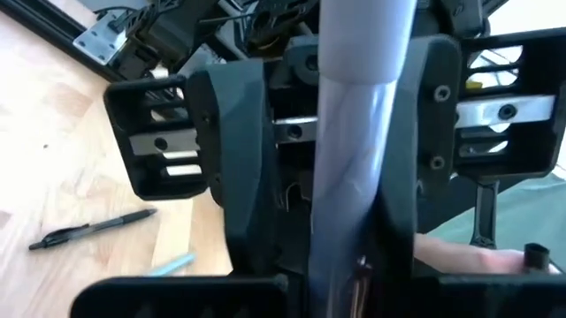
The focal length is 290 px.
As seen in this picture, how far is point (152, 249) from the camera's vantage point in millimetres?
347

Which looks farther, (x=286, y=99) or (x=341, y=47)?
(x=286, y=99)

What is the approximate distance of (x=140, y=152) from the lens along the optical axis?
0.13 m

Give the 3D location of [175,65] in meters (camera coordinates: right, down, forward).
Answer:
(-0.190, -0.166, 0.492)

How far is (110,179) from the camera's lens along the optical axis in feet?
1.19

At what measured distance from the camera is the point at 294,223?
0.09m

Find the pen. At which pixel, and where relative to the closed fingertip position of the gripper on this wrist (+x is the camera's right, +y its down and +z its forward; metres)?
(92, 230), offset (-0.218, 0.055, 0.196)

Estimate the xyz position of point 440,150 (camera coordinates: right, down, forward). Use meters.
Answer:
(0.059, -0.004, 0.108)

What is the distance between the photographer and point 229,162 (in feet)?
0.20

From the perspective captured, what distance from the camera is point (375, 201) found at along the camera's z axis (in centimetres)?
6.1

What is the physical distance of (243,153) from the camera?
0.204ft

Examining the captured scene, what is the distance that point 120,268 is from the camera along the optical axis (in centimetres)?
30.5

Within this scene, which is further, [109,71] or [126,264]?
[109,71]

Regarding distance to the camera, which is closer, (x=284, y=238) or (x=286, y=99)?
(x=284, y=238)

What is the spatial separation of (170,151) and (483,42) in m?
0.14

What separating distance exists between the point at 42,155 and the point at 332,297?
1.230 feet

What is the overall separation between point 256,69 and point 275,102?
1.25 inches

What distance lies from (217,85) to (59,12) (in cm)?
54.7
